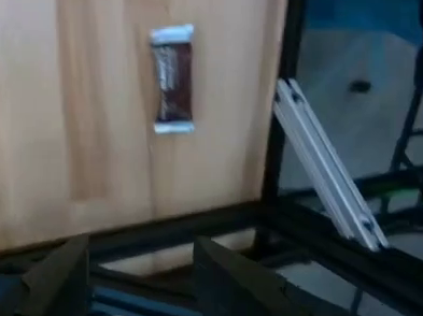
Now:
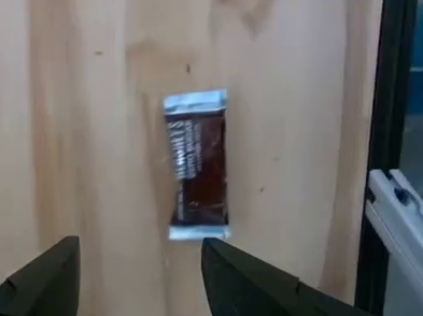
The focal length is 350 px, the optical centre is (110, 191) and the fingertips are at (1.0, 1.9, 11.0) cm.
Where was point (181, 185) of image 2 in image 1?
[164, 94]
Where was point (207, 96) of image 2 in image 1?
[179, 31]
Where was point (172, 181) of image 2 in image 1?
[156, 89]
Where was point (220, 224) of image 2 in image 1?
[187, 119]
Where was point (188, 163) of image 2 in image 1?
[169, 79]
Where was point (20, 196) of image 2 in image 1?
[53, 109]
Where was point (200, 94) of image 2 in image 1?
[174, 28]
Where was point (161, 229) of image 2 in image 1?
[148, 125]
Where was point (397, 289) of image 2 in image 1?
[290, 163]
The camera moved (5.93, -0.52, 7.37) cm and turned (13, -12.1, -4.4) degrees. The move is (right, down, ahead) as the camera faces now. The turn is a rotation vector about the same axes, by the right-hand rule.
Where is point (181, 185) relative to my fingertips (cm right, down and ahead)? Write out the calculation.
In image 1: (164, 94)
Lens distortion: small
Corrected for the turn = (164, 94) rotated by (-13, 12.1, 4.4) degrees = (245, 180)
Shift in x = 245 - 181 = 64 px
Pixels from centre = 245 - 110 = 135 px
Depth = (focal length · move right - pixels from centre · move ahead) / shift = (350 · 5.93 - 135 · 7.37) / 64 = (2075.5 - 994.95) / 64 = 1080.55 / 64 = 16.9 cm
Right of the camera = (x - centre x) · depth / focal length = (181 - 110) · 16.9 / 350 = 3.4 cm
Down from the camera = (y - centre y) · depth / focal length = (185 - 191) · 16.9 / 350 = -0.3 cm
From the fingertips = (right, down, depth) - fingertips = (3.4, -0.3, 16.9) - (1.0, 1.9, 11.0) = (2.4, -2.2, 5.9) cm
Between the fingers? no
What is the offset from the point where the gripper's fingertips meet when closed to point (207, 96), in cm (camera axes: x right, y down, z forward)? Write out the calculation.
In image 1: (179, 31)
Lens distortion: small
Corrected for the turn = (179, 31) rotated by (-13, 12.1, 4.4) degrees = (262, 121)
Shift in x = 262 - 207 = 55 px
Pixels from centre = 262 - 110 = 152 px
Depth = (focal length · move right - pixels from centre · move ahead) / shift = (350 · 5.93 - 152 · 7.37) / 55 = (2075.5 - 1120.24) / 55 = 955.26 / 55 = 17.4 cm
Right of the camera = (x - centre x) · depth / focal length = (207 - 110) · 17.4 / 350 = 4.8 cm
Down from the camera = (y - centre y) · depth / focal length = (96 - 191) · 17.4 / 350 = -4.7 cm
From the fingertips = (right, down, depth) - fingertips = (4.8, -4.7, 17.4) - (1.0, 1.9, 11.0) = (3.8, -6.6, 6.4) cm
Between the fingers? no
